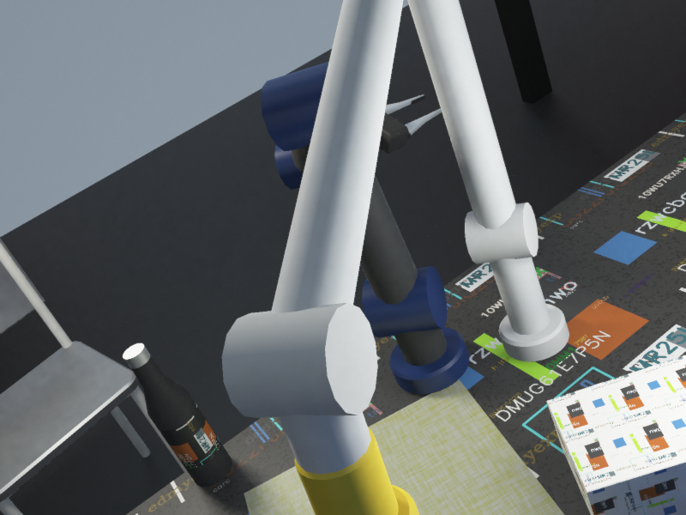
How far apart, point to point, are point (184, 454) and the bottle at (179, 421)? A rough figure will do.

6 centimeters

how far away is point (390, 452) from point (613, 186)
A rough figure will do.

64 centimeters

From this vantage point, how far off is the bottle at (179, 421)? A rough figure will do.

101 centimeters

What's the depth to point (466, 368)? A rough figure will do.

106 centimeters

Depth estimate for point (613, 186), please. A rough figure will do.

131 centimeters

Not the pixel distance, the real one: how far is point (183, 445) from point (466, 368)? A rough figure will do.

40 centimeters

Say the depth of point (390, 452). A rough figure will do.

98 centimeters

